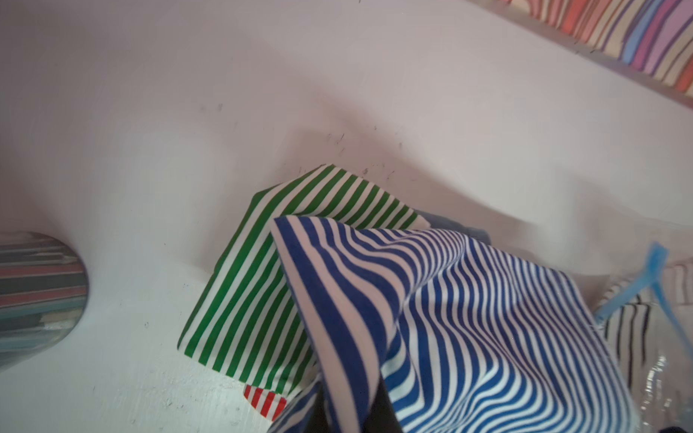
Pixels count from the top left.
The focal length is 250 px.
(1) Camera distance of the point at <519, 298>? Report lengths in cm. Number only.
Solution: 20.9
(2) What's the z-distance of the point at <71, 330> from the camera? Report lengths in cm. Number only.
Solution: 19.0
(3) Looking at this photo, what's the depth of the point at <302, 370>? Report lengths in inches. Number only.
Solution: 6.8
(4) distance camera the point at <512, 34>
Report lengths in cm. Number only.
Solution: 27.1
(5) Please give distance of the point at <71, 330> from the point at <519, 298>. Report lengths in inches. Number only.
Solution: 13.8
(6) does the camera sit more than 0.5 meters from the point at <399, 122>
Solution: No
